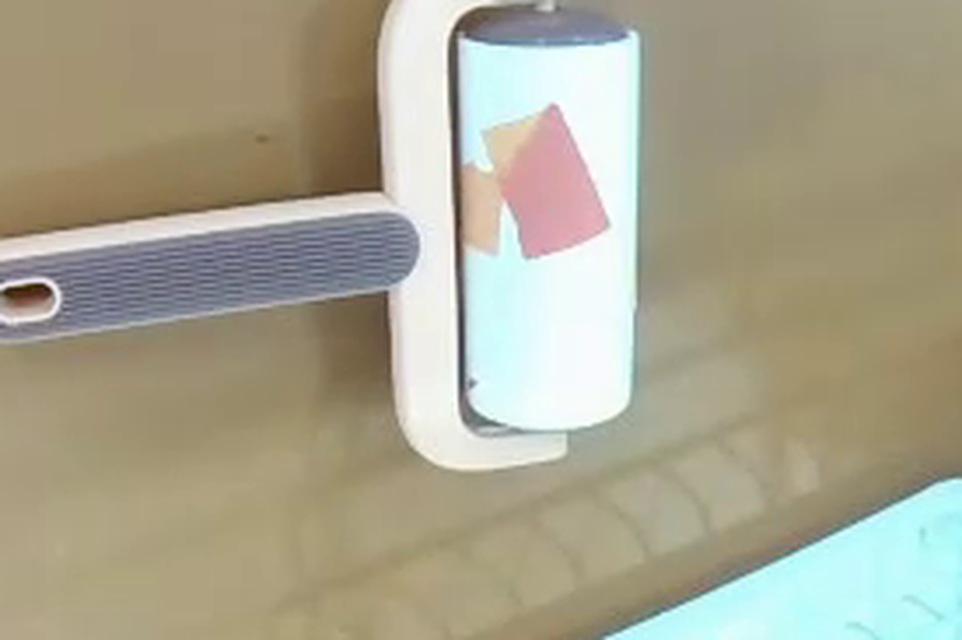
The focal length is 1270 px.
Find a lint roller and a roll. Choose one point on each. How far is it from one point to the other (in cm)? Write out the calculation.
Lint roller: at (498, 229), depth ≈ 30.1 cm
Roll: at (543, 71), depth ≈ 28.2 cm
Offset in the image plane ≈ 3.6 cm
Depth offset = 30.1 − 28.2 = 1.9 cm
Straight-line distance = √(offset in the image plane² + depth offset²) = √(3.6² + 1.9²) = 4.1 cm
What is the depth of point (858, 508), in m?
0.448
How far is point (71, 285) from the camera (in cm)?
28.1
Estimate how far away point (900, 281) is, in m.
0.416
